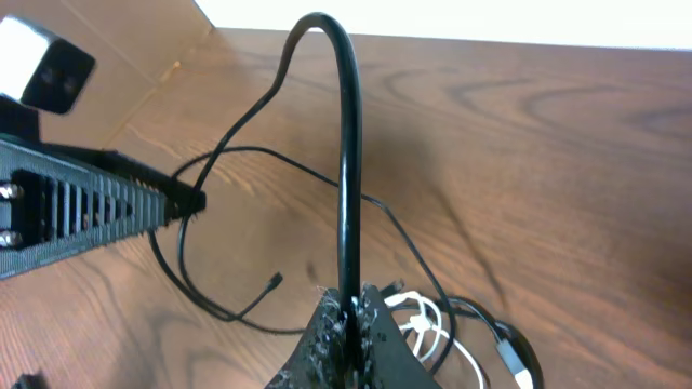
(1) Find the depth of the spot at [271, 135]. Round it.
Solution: It's about 59 centimetres away.
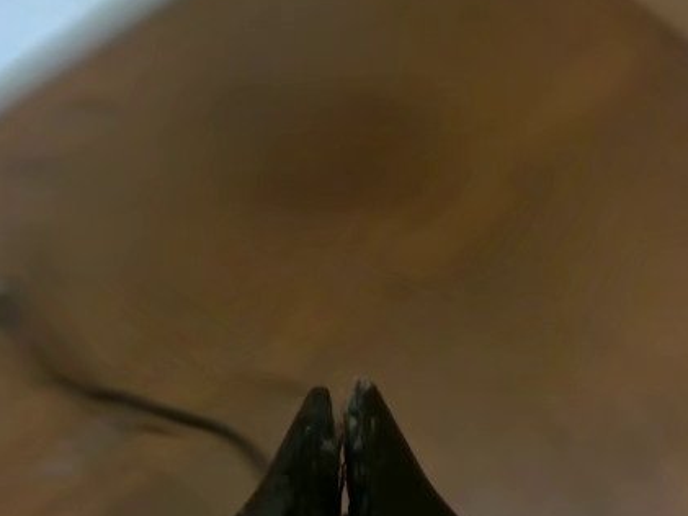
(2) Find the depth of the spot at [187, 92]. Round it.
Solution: It's about 47 centimetres away.
